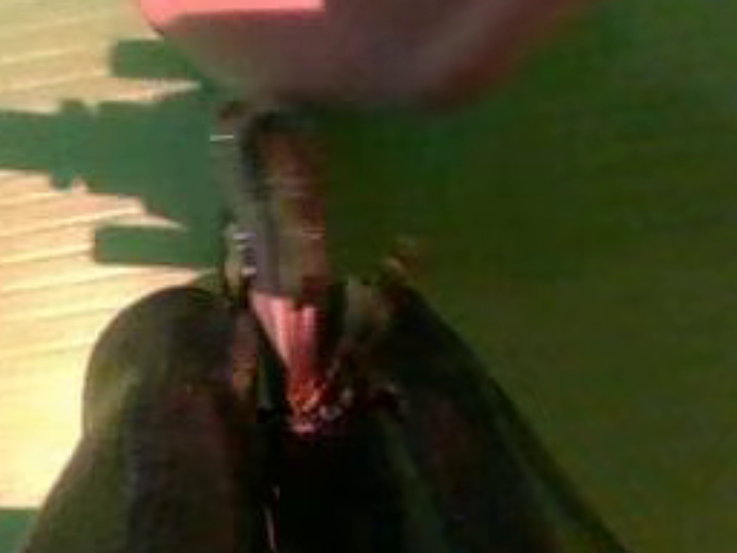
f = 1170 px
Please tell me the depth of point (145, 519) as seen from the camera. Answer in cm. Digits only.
6.6
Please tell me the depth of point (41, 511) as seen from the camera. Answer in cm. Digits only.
7.3
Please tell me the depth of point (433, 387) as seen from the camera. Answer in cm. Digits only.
8.0
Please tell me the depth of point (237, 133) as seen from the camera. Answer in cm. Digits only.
10.8
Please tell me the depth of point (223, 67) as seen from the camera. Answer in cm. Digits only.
10.6
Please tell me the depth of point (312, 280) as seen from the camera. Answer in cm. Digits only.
8.9
